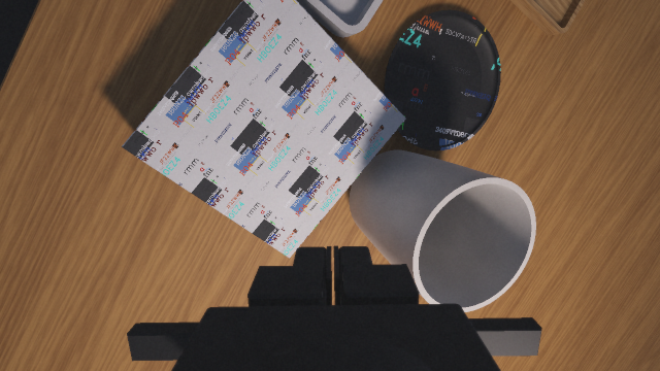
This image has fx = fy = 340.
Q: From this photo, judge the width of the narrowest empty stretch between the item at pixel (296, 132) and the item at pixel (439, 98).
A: 6 millimetres
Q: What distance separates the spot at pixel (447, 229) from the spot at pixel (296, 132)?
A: 203 millimetres
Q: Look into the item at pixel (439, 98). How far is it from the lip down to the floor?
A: 9 millimetres
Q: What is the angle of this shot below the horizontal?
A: 66°
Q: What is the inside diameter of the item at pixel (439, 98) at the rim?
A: 138 millimetres
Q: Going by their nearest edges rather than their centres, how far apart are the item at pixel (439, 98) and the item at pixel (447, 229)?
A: 8 millimetres
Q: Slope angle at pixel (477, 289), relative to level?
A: 90°
